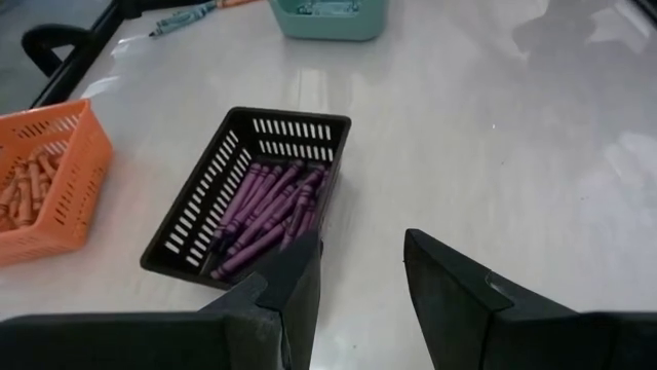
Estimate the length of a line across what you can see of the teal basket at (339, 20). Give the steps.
Real size ≈ 14.0 cm
Edge pixels: (277, 20), (385, 20)
Apparent size = 385 − 277 = 108 px
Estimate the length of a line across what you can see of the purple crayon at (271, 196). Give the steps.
Real size ≈ 7.7 cm
Edge pixels: (248, 225), (301, 161)
Apparent size = √((301 − 248)² + (225 − 161)²) = 83 px
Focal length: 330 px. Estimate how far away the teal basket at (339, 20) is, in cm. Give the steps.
Depth = focal length × real size / apparent size = 330 × 14.0 / 108 = 42.8 cm
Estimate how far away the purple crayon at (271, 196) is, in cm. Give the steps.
Depth = focal length × real size / apparent size = 330 × 7.7 / 83 = 30.6 cm
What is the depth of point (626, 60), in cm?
35.9
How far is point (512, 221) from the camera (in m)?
0.263
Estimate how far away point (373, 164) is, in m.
0.315
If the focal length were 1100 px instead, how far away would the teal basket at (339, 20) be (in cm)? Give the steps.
Depth = focal length × real size / apparent size = 1100 × 14.0 / 108 = 142.6 cm
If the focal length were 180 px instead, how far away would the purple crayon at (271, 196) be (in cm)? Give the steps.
Depth = focal length × real size / apparent size = 180 × 7.7 / 83 = 16.7 cm
